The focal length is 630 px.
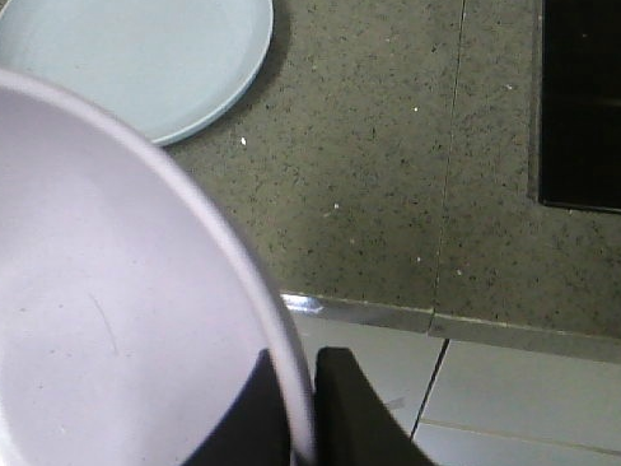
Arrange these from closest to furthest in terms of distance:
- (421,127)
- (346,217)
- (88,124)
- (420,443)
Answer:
(88,124) → (346,217) → (421,127) → (420,443)

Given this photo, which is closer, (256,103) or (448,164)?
(448,164)

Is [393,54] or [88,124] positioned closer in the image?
[88,124]

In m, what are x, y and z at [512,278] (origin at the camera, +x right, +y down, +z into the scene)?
(0.126, 0.028, 0.394)

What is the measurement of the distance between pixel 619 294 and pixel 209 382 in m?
0.319

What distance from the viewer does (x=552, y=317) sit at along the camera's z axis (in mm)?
381

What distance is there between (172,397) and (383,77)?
0.376m

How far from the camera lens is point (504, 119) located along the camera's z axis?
449 millimetres

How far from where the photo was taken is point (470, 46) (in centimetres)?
48.4

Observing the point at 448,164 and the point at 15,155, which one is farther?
the point at 448,164

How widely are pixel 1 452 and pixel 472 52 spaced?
0.424 metres

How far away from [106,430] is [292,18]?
1.399 feet

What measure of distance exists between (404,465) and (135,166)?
3.14 inches

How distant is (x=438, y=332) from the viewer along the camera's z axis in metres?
0.409

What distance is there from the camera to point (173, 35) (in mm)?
503

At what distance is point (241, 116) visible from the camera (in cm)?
47.3

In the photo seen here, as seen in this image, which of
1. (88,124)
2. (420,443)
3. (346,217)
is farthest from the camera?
(420,443)

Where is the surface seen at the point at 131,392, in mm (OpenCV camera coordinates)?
(-43, 39, 153)

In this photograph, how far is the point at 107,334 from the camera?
0.154 m

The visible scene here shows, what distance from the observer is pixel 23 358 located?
0.159 meters

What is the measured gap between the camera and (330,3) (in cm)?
52.1

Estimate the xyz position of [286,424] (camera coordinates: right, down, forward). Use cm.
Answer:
(-0.3, 2.7, 9.1)

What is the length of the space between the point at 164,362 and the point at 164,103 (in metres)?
0.361
